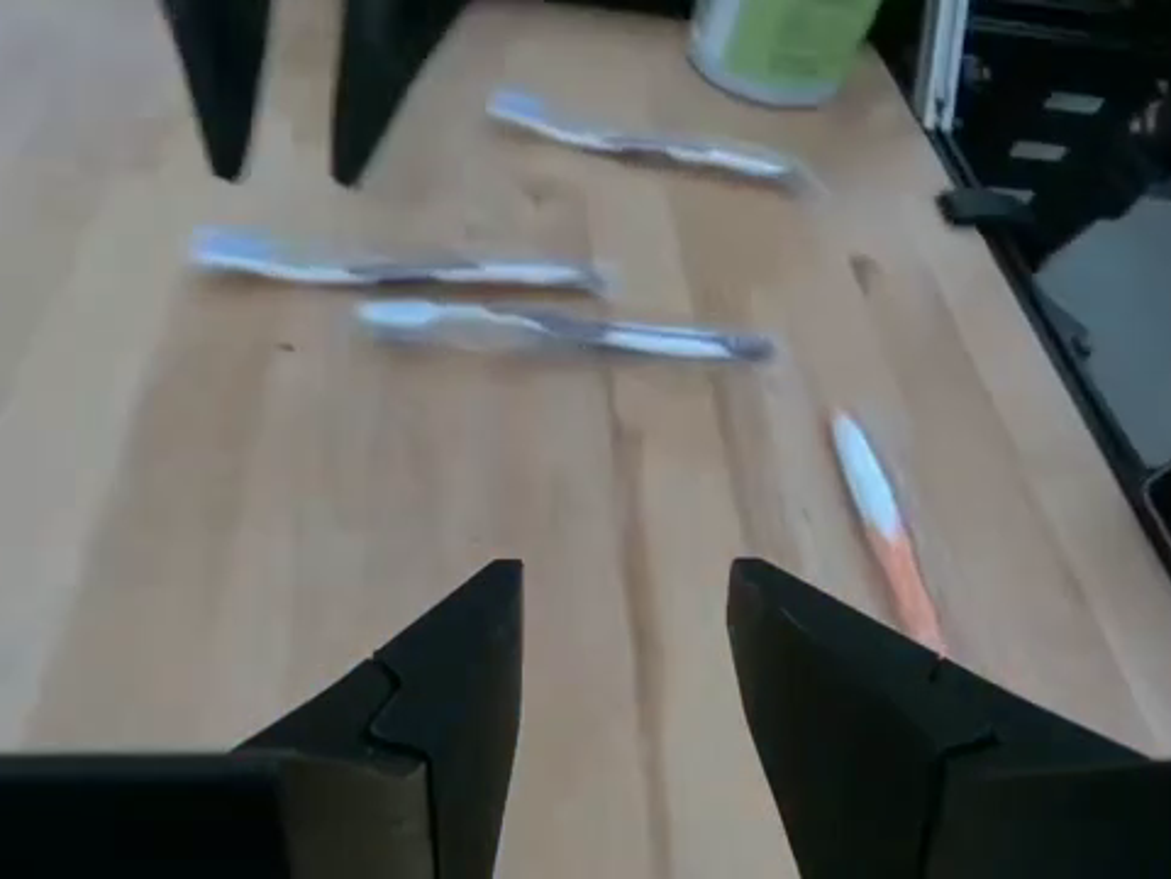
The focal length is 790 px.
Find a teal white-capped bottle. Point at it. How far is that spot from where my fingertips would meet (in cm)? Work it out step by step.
Where the fingertips would meet: pixel (623, 585), depth ≈ 11.0 cm
Teal white-capped bottle: pixel (774, 47), depth ≈ 47.2 cm
Ahead = object depth - fingertip depth = 47.2 - 11.0 = 36.2 cm
Right of the fingertips ≈ 12.5 cm
Down from the fingertips ≈ -25.9 cm
Straight-line distance = √(ahead² + right² + down²) = √(36.2² + 12.5² + (-25.9)²) = 46.2 cm
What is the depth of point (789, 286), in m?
0.397
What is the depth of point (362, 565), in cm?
27.7
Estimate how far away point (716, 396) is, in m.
0.346
